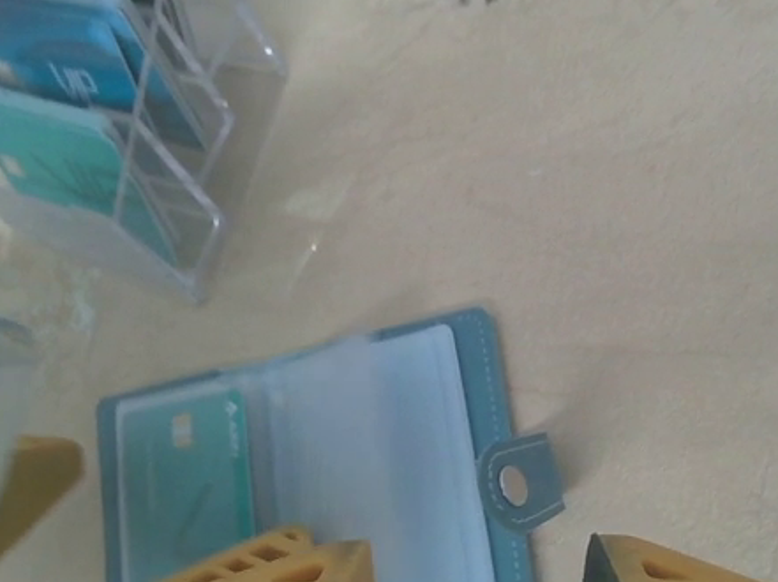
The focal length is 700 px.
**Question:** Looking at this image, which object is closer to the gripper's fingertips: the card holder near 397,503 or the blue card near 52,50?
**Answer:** the card holder

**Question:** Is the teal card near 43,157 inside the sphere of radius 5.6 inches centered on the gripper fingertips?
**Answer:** no

